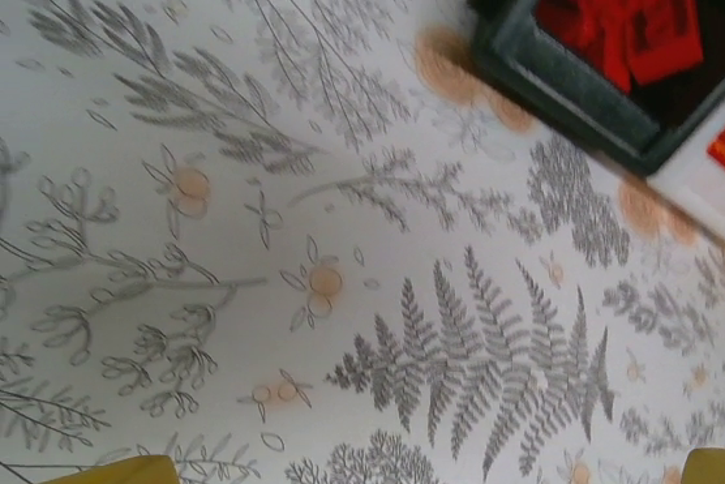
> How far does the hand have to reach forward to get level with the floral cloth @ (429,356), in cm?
roughly 11.0 cm
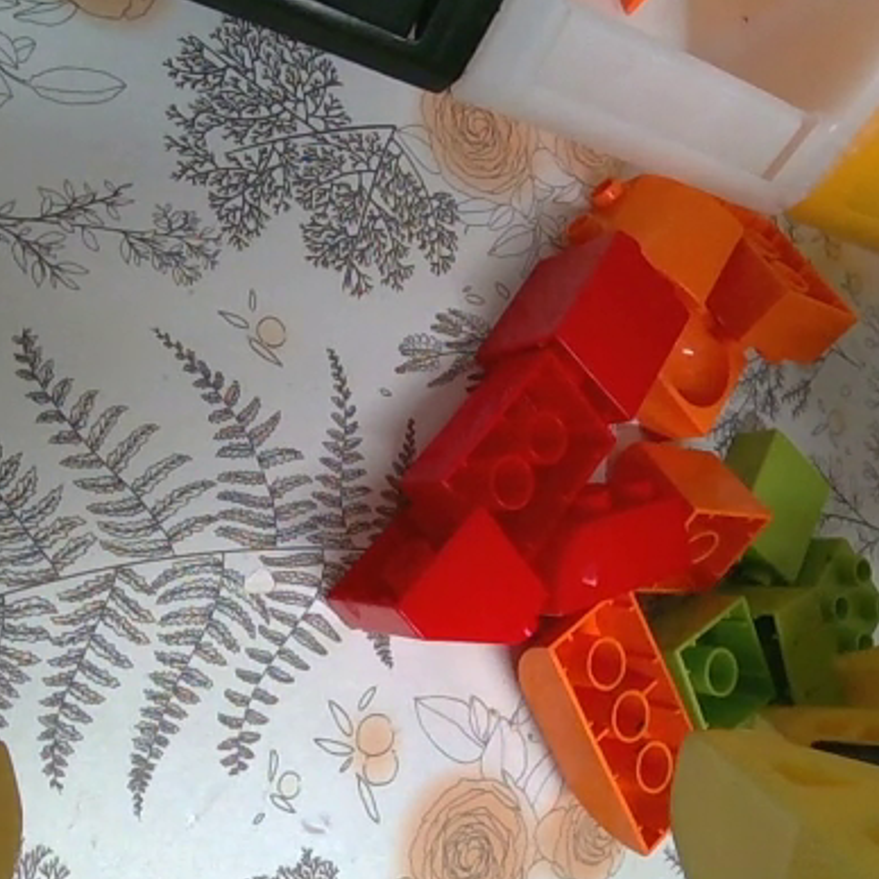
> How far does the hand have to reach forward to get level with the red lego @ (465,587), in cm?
roughly 9.0 cm
